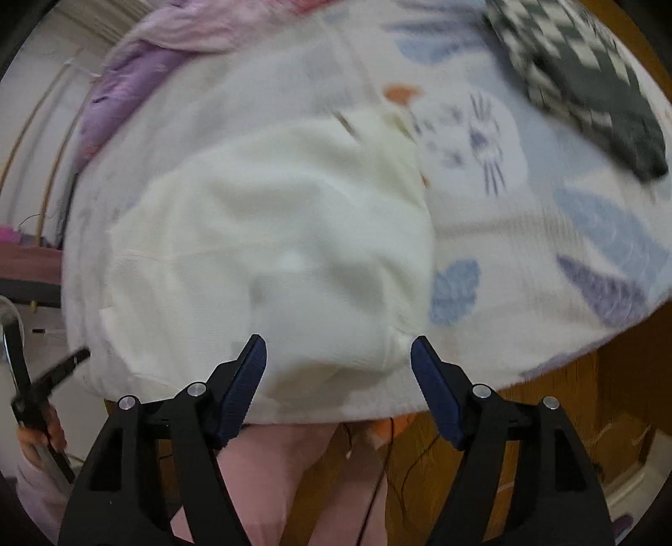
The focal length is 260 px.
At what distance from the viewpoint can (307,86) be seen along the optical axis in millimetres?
314

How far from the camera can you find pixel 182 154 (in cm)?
37.8

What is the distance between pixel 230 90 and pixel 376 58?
0.277 meters

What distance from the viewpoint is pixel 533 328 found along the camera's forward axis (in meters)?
0.213

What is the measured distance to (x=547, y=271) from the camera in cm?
21.1

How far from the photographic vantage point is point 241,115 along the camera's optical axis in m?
0.349

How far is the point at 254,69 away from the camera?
0.355m

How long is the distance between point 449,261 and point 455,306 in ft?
0.150

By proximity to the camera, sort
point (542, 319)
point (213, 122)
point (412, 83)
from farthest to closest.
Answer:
point (213, 122), point (412, 83), point (542, 319)

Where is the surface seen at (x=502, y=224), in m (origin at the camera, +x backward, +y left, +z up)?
(-0.233, -0.179, 0.053)

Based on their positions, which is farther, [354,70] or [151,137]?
[151,137]

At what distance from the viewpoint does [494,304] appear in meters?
0.229

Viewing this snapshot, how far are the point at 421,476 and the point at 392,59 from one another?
1.211 m

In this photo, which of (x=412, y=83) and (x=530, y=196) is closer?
(x=530, y=196)

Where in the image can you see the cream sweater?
(268, 235)

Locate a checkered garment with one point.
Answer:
(588,80)

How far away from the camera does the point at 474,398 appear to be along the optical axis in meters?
0.070

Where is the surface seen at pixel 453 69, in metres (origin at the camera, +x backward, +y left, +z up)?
(-0.261, -0.172, 0.296)

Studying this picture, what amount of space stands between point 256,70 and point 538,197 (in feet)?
1.614
